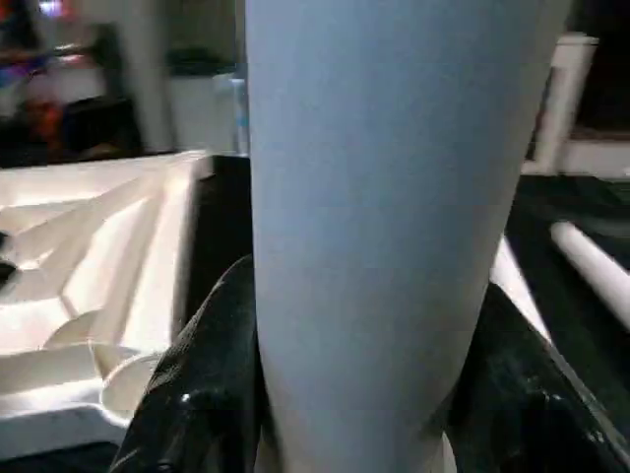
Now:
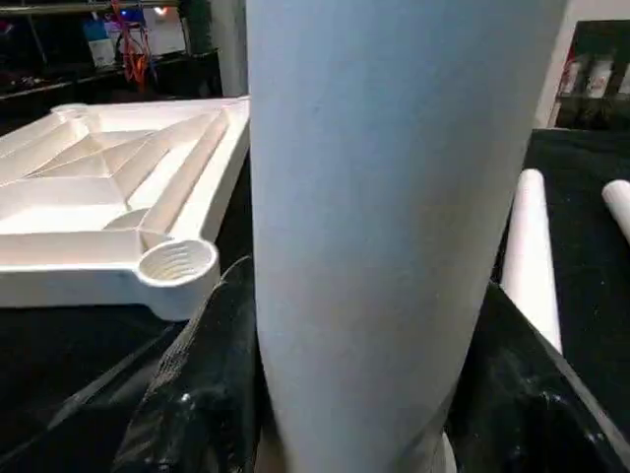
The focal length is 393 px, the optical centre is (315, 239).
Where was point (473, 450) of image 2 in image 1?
on the gripper
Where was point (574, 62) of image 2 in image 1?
hidden
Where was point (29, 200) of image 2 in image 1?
out of view
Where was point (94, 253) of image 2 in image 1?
[37, 385]
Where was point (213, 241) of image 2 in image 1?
hidden
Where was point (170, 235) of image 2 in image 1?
[133, 345]
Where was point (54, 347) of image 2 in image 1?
out of view
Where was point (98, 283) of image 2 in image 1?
[49, 426]
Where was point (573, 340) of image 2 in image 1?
hidden
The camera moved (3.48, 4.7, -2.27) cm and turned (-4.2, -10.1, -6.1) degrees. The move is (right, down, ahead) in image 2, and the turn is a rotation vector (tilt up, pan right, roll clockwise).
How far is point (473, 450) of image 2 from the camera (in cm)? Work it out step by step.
Same point in image 1: it moves with the camera, so can't triangulate
Depth ≈ 6.8 cm
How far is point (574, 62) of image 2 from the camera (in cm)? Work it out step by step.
Same point in image 1: hidden, so can't triangulate
Depth ≈ 123.4 cm
